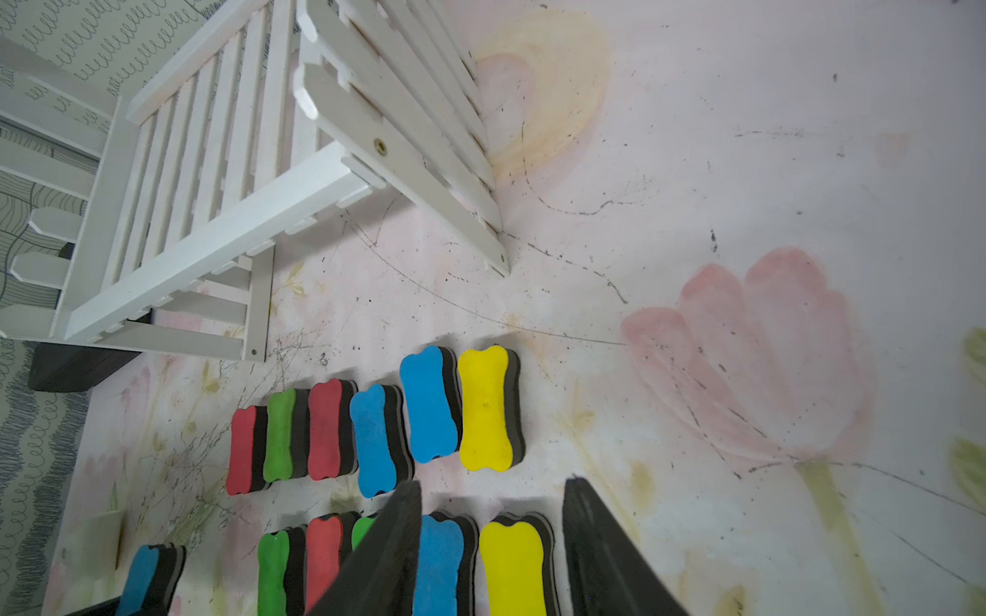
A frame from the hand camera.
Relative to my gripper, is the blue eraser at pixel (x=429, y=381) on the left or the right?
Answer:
Left.
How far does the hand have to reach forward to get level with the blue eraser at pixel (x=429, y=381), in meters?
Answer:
0.134 m.
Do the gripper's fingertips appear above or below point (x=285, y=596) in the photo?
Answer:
Above.
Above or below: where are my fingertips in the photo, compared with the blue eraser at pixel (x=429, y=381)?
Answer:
Below.
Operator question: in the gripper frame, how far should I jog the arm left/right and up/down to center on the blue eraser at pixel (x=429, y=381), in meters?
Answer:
Left 0.043 m / down 0.070 m.
